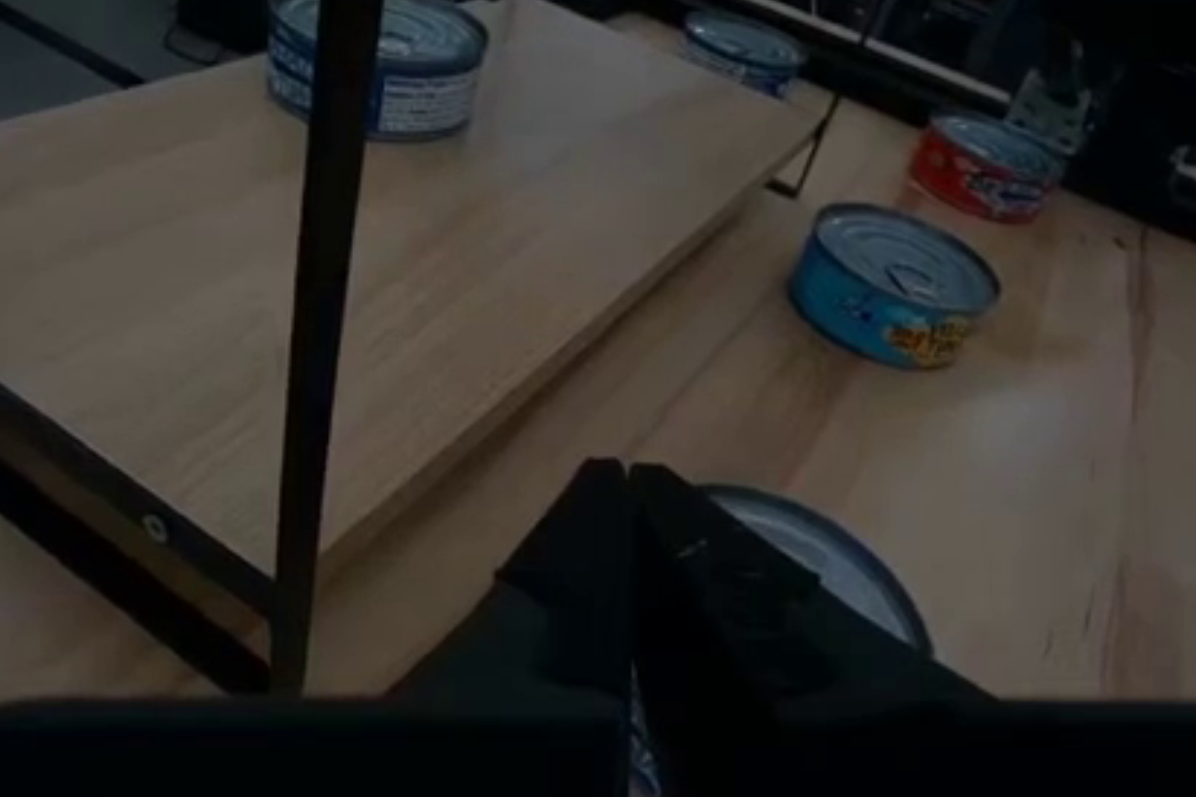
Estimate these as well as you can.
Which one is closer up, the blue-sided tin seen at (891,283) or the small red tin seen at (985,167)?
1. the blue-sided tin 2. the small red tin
1.
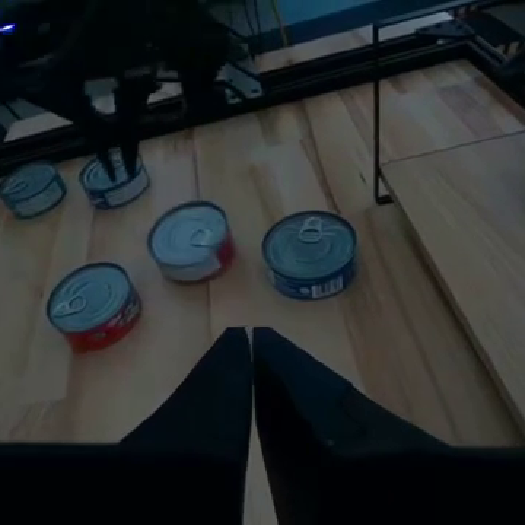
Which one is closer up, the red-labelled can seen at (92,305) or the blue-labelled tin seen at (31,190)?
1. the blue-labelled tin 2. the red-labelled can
2.
